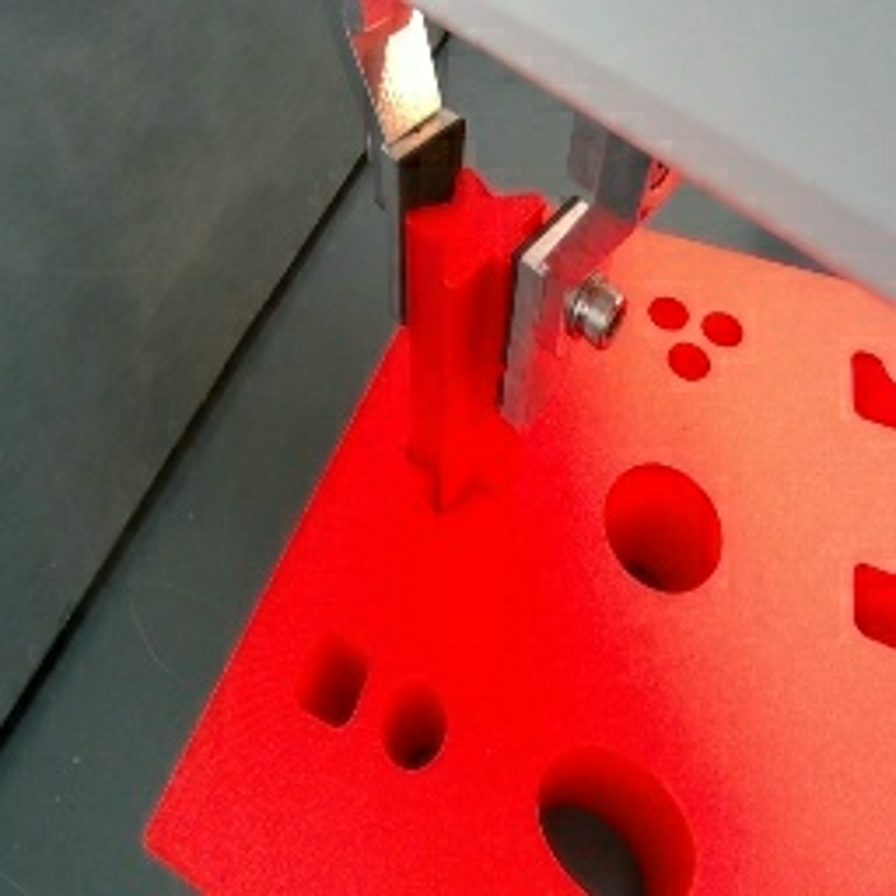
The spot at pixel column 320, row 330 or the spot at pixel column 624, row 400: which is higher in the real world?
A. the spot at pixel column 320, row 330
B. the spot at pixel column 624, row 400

B

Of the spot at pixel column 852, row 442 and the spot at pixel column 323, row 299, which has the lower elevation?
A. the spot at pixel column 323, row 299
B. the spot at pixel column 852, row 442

A

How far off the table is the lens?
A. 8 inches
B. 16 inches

A

